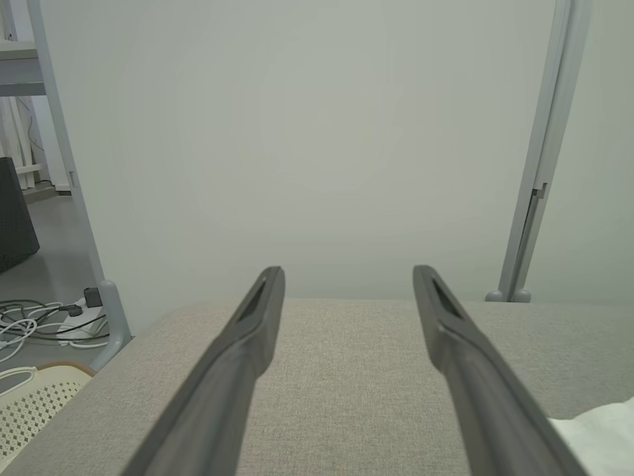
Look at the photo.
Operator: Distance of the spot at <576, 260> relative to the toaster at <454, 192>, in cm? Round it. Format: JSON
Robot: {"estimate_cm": null}
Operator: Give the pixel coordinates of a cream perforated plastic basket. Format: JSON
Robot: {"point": [7, 410]}
